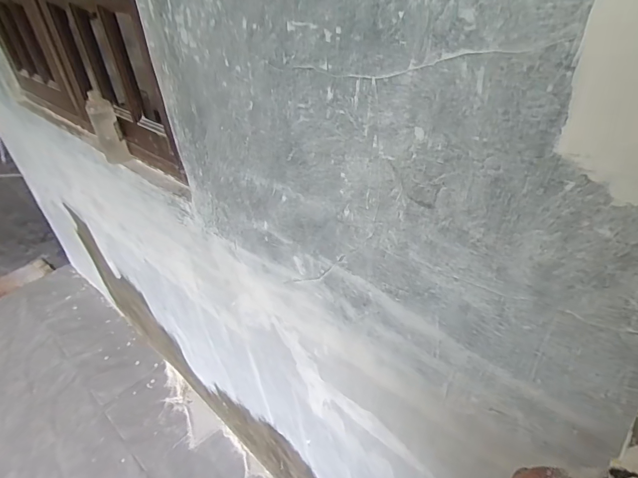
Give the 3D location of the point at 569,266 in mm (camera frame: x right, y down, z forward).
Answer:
(185, 20, 294)

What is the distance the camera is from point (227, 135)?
52.8cm

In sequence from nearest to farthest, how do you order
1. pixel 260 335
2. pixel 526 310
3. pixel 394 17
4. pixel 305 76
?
pixel 394 17, pixel 526 310, pixel 305 76, pixel 260 335

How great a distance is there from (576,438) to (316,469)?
78.9cm

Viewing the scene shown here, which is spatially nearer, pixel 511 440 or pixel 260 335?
pixel 511 440

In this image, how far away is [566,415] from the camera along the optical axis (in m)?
0.359

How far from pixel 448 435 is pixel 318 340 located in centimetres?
22.4

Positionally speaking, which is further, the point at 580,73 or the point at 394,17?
the point at 394,17

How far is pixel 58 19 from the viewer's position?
0.865 meters

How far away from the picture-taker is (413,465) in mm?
611

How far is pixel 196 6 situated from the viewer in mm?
446

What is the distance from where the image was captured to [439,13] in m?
0.273

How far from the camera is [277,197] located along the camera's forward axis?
51.8cm

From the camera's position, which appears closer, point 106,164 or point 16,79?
point 106,164

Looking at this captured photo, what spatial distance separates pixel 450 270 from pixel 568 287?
99 millimetres

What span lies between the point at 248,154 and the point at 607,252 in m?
0.397

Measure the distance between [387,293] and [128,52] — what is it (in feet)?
2.179

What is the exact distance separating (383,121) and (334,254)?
0.191 meters

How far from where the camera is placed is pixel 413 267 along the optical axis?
0.407 m

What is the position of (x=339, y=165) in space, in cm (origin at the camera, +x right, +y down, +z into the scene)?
(2.1, -7.6, 41.1)

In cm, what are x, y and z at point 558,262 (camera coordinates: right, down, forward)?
(17.9, 1.7, 29.8)

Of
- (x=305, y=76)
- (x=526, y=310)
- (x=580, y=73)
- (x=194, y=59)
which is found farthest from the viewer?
(x=194, y=59)

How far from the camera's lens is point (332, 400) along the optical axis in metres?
0.709
